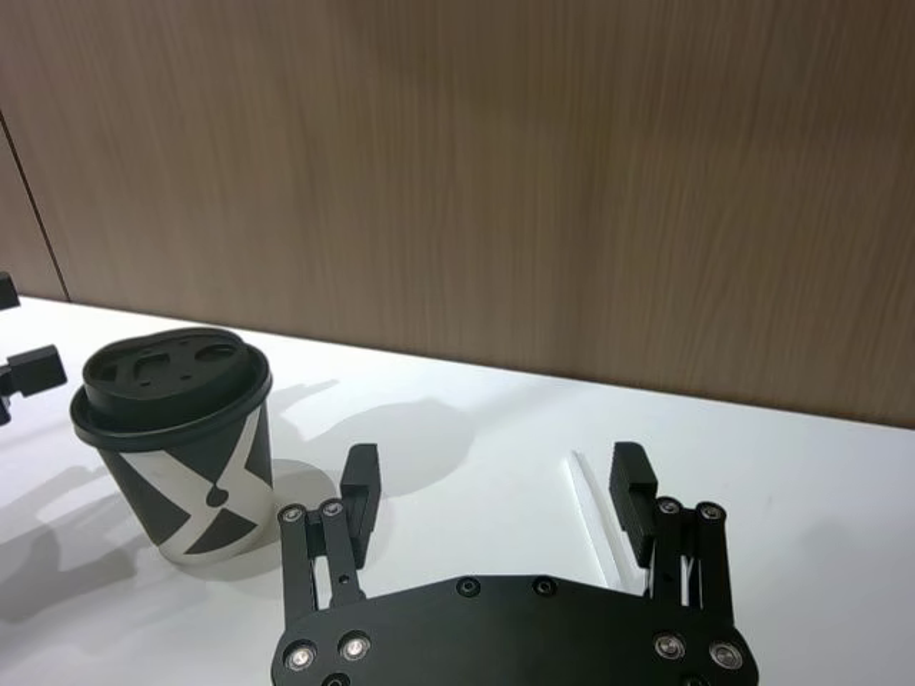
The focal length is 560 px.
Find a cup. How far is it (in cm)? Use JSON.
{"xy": [169, 403], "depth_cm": 24.2}
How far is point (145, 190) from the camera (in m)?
0.498
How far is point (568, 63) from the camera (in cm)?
34.2
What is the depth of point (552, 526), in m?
0.317
